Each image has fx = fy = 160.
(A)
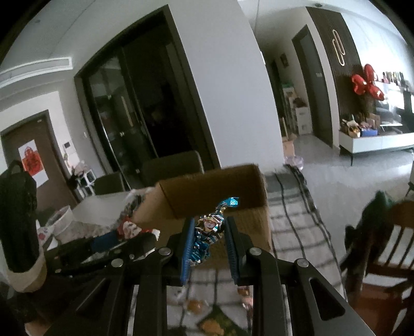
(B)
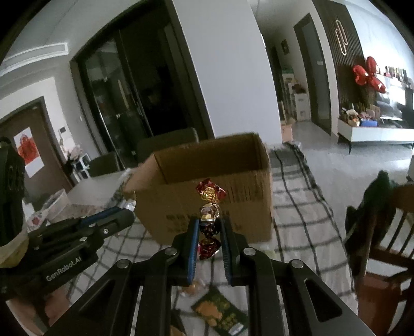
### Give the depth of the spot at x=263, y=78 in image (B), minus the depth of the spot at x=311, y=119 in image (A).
-1.7 m

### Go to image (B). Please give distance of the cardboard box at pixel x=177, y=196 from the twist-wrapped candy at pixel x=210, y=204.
About 0.1 m

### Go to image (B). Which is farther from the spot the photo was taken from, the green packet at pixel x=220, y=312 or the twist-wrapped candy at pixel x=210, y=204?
The green packet

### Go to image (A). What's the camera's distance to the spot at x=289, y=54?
About 2.5 m

